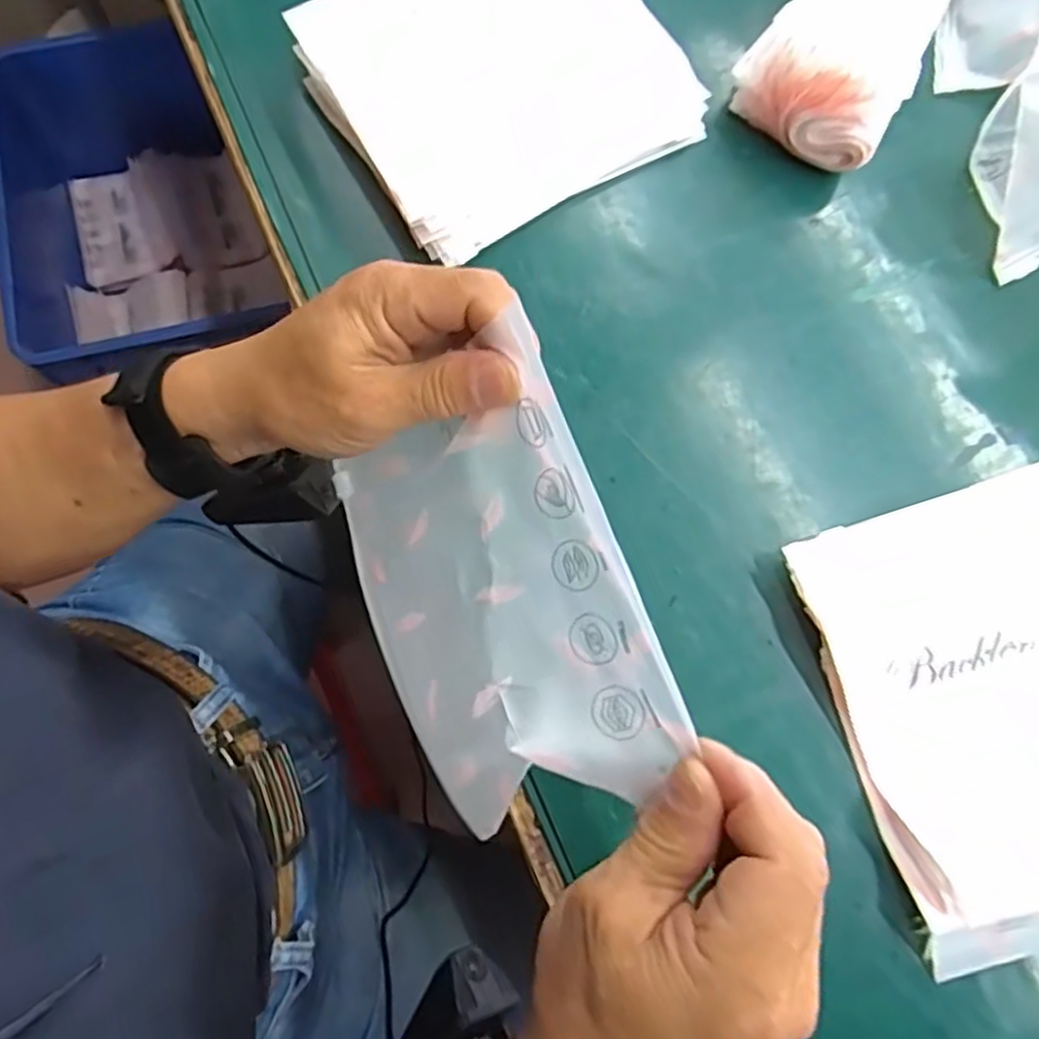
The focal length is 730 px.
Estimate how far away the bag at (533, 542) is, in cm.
29.0
